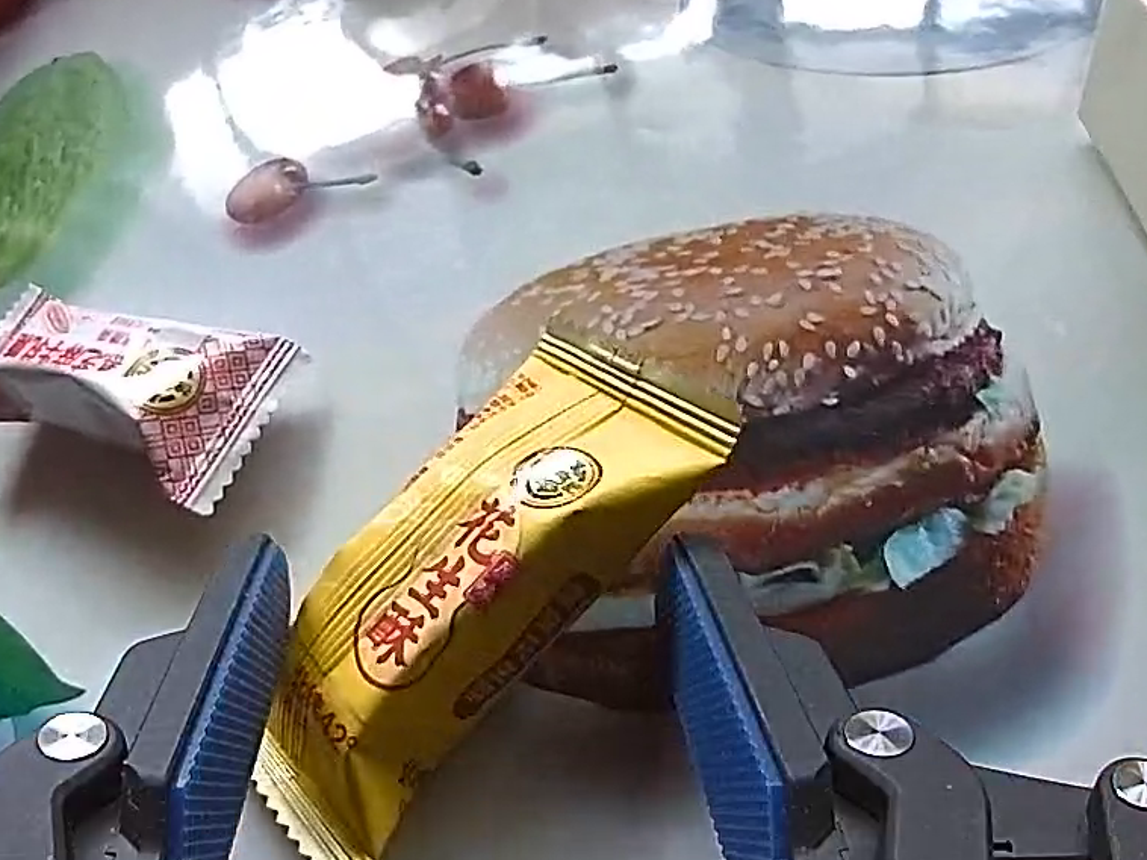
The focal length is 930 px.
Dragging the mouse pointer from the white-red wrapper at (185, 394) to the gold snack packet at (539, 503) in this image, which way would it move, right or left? Right
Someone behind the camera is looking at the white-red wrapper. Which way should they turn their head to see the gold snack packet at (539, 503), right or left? Right
